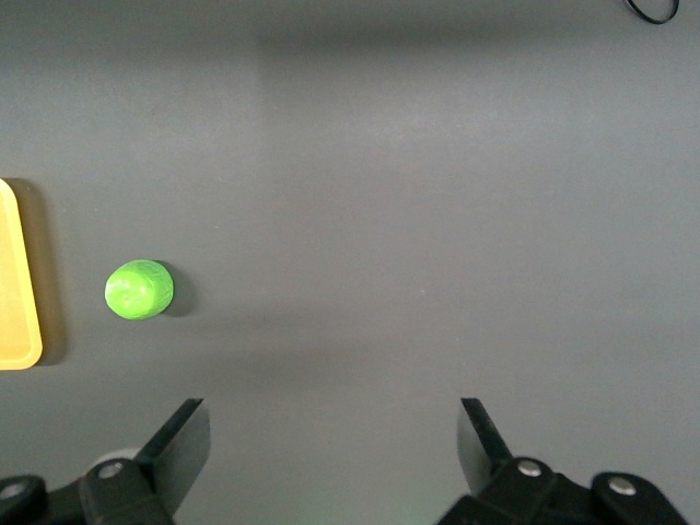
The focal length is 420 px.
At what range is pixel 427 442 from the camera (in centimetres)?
62.6

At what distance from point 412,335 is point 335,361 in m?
0.116

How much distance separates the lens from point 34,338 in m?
0.573

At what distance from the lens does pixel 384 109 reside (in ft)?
1.775

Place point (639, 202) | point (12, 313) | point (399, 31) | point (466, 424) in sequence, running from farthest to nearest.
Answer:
1. point (12, 313)
2. point (639, 202)
3. point (399, 31)
4. point (466, 424)

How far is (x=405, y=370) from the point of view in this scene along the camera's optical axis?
60.6 cm

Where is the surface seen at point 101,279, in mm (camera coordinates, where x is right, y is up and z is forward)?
(-351, -21, 586)

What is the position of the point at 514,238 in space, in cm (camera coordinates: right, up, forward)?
(21.8, 3.4, 57.0)

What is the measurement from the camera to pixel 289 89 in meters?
0.537

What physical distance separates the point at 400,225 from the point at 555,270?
0.726 ft

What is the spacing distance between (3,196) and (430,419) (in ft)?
2.129

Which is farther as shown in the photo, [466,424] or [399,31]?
[399,31]

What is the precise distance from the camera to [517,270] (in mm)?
578

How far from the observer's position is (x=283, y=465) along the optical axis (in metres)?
0.636

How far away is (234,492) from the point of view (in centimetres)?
64.5

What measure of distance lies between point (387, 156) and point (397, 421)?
1.241 ft

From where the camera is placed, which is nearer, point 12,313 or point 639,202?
point 639,202

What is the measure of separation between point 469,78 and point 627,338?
42.2 centimetres

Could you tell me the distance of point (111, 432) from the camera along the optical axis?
2.059ft

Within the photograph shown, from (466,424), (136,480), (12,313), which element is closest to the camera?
(136,480)

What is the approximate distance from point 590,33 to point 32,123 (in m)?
0.722

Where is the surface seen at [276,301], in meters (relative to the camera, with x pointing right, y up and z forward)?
(-0.106, -0.052, 0.589)

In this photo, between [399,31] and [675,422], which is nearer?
[399,31]
